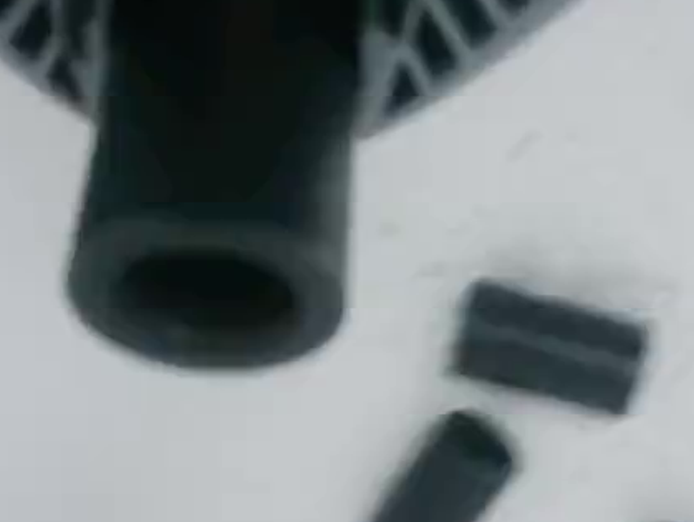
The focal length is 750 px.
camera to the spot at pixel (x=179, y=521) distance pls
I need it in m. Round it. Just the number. 0.25
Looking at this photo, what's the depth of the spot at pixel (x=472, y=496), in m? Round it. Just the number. 0.23
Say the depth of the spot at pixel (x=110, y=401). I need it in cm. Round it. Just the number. 27
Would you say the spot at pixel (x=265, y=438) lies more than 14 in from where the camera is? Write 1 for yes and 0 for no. 0
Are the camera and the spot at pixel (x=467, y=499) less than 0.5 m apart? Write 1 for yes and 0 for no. 1
